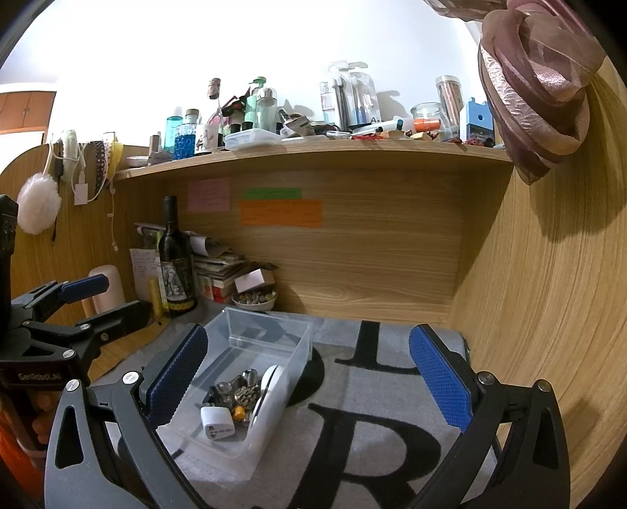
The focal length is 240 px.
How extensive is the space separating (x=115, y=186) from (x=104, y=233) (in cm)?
11.6

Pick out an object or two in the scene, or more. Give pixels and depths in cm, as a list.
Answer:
- grey mat (392, 392): 30.6 cm

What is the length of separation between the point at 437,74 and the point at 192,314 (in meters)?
0.79

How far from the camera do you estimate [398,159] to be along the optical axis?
12.74 inches

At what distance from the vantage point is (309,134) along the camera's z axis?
0.29 m

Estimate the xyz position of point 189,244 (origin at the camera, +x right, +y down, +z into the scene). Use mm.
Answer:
(-252, -34, 473)

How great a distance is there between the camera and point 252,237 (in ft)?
1.92

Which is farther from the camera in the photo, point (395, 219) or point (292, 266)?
point (292, 266)

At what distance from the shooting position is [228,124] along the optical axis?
46.8 cm

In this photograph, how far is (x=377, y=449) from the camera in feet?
0.69

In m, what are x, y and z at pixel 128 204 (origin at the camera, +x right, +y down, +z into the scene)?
(-0.450, -0.138, 0.477)

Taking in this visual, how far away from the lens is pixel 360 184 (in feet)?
1.59

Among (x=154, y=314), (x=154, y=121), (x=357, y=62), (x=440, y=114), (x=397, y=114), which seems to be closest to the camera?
(x=440, y=114)

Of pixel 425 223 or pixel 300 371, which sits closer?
pixel 300 371

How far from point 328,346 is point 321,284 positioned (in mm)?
172

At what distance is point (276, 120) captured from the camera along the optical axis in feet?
1.35

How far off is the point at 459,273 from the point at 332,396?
363 millimetres

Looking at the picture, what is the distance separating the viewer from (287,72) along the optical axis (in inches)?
18.47
